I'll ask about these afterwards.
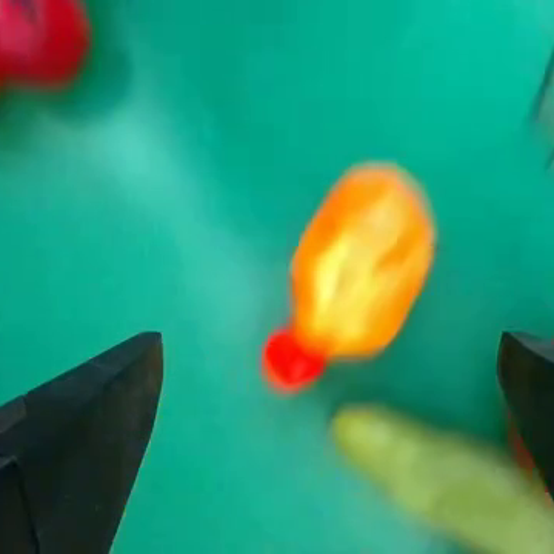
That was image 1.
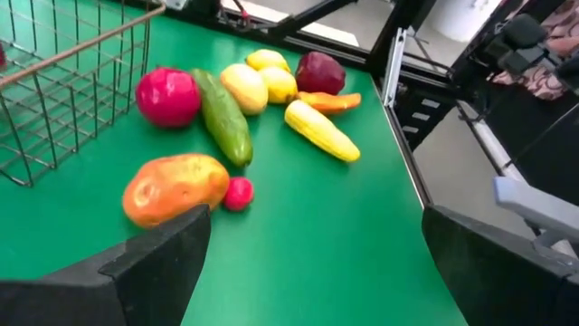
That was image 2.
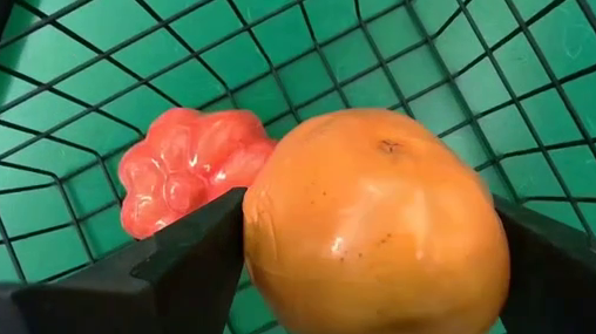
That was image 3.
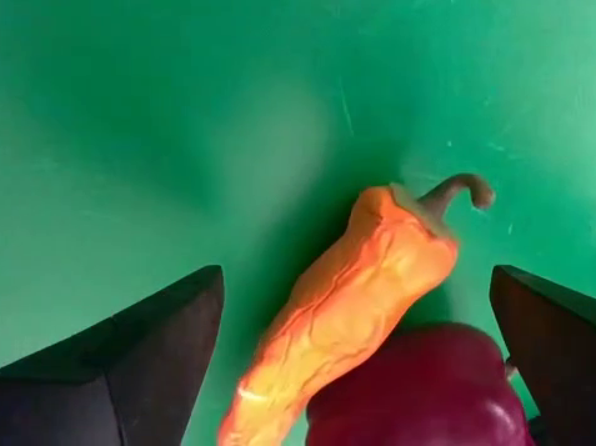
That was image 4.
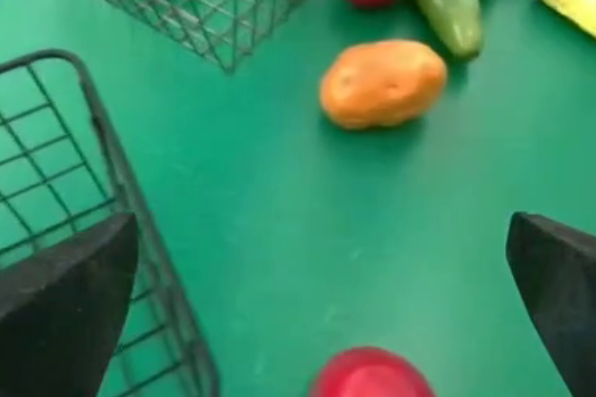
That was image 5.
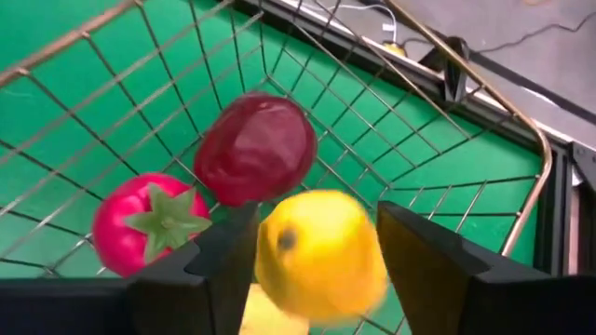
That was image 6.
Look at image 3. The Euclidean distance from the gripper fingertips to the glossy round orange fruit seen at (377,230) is 4 centimetres.
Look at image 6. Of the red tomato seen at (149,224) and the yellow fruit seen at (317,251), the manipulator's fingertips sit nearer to the yellow fruit.
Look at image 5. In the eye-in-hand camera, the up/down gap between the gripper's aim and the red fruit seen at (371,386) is 15 centimetres down.
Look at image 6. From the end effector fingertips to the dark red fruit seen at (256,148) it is 10 centimetres.
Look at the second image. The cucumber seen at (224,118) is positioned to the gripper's left.
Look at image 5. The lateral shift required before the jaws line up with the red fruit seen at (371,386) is 4 centimetres right.
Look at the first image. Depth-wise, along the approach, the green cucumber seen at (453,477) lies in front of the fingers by 8 centimetres.
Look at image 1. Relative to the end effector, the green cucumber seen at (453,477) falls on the right.
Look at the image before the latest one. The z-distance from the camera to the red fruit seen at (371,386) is 26 centimetres.
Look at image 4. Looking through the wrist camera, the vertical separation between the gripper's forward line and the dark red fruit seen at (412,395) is 5 centimetres down.
